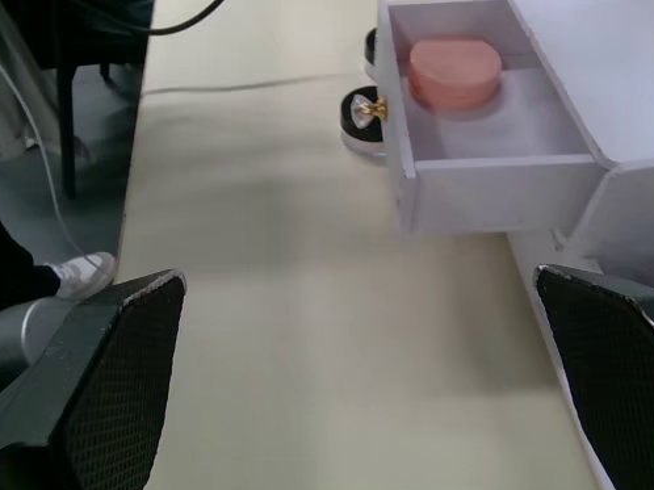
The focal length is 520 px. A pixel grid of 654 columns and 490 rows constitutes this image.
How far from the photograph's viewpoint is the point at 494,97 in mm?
305

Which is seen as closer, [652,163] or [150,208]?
[652,163]

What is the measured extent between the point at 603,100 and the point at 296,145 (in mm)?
226

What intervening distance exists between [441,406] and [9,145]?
1.325 m

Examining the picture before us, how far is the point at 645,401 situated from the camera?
72 mm

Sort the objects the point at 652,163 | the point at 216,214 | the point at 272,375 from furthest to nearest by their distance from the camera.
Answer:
the point at 216,214 > the point at 272,375 > the point at 652,163

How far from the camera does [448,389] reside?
0.284m

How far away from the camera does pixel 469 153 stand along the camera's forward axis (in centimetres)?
28.1

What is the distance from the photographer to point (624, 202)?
0.742 ft

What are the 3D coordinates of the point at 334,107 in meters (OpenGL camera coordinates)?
(0.006, 0.115, -0.429)

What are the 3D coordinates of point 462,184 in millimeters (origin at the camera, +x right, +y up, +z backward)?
(60, 27, -229)

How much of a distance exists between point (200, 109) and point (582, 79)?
0.301 m

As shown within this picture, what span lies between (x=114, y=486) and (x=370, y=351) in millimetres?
240

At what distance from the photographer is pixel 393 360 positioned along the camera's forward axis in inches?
11.64

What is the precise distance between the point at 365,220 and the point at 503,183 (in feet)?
0.452

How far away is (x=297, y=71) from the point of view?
1.513 feet

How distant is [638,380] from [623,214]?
7.28 inches

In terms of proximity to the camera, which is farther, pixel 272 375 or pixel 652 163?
pixel 272 375

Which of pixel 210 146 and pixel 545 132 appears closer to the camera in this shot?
pixel 545 132

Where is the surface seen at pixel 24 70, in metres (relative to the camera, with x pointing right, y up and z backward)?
(-0.664, 0.383, -1.095)

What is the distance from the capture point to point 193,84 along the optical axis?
1.500ft

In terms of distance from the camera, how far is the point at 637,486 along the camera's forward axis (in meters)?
0.074

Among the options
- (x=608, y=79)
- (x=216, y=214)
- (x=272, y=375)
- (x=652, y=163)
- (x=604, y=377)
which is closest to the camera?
(x=604, y=377)
